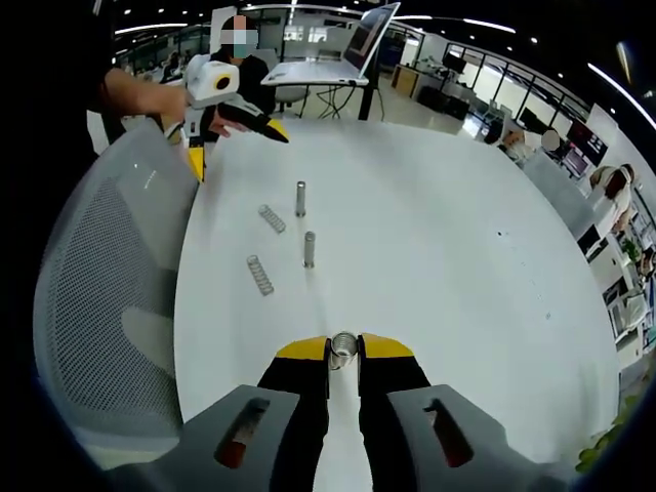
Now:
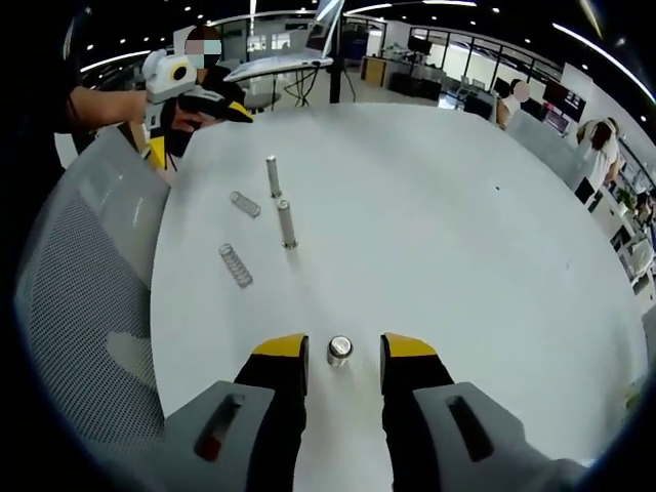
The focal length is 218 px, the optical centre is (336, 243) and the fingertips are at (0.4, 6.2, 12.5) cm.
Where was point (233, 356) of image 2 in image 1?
[250, 353]
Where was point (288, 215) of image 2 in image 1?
[312, 245]
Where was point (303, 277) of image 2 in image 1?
[318, 293]
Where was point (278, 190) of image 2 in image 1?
[303, 210]
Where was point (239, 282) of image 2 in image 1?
[262, 290]
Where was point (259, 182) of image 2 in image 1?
[287, 199]
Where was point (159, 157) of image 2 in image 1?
[196, 167]
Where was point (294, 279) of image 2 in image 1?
[310, 295]
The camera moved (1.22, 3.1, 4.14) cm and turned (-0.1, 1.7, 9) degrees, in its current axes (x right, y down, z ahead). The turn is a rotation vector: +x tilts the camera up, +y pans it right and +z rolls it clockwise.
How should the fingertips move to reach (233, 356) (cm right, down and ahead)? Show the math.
In image 1: (250, 353)
Lens distortion: too large to triangulate
Estimated depth ≈ 15.5 cm
Right of the camera ≈ -9.0 cm
Down from the camera ≈ 9.8 cm
From the fingertips = (right, down, depth) − fingertips = (-9.0, 9.8, 15.5) − (0.4, 6.2, 12.5) = (-9.4, 3.6, 3.0) cm
Between the fingers? no
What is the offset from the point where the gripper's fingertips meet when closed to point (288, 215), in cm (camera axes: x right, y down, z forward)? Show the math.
In image 1: (312, 245)
Lens distortion: small
Corrected for the turn = (312, 245) rotated by (0.1, -1.7, -9) degrees = (306, 249)
Parallax in y = 249 − 215 = 34 px
Pixels from centre = 249 − 243 = 6 px
Depth = (focal length × move down − pixels from centre × move ahead) ÷ parallax = (218 × 3.1 − 6 × 4.14) ÷ 34 = (675.8 − 24.84) ÷ 34 = 650.96 ÷ 34 = 19.1 cm
Right of the camera = (x − centre x) × depth ÷ focal length = (288 − 336) × 19.1 ÷ 218 = -4.2 cm
Down from the camera = (y − centre y) × depth ÷ focal length = (215 − 243) × 19.1 ÷ 218 = -2.5 cm
From the fingertips = (right, down, depth) − fingertips = (-4.2, -2.5, 19.1) − (0.4, 6.2, 12.5) = (-4.6, -8.7, 6.6) cm
Between the fingers? no
